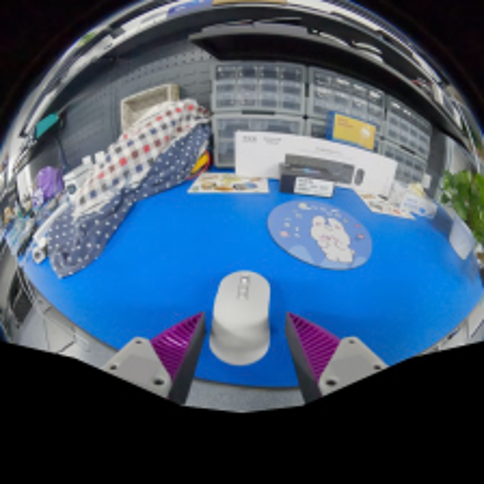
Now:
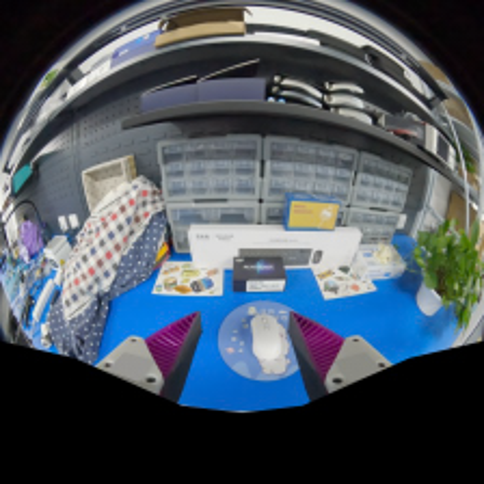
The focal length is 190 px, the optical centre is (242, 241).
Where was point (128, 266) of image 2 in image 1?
[164, 165]
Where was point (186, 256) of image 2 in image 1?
[227, 169]
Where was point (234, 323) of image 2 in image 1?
[285, 212]
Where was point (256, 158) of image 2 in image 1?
[301, 81]
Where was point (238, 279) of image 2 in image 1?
[287, 175]
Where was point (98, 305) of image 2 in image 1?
[120, 200]
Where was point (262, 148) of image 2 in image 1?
[306, 73]
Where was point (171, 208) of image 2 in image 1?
[218, 118]
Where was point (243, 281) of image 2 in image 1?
[292, 178]
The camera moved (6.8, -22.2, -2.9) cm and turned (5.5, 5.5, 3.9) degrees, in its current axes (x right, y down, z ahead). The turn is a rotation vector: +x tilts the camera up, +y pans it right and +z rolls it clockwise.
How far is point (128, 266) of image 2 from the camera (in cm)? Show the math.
Same point in image 1: (164, 165)
Lens distortion: too large to triangulate
Estimated depth ≈ 47.7 cm
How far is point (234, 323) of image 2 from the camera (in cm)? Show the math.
Same point in image 1: (285, 212)
Lens distortion: too large to triangulate
Estimated depth ≈ 42.3 cm
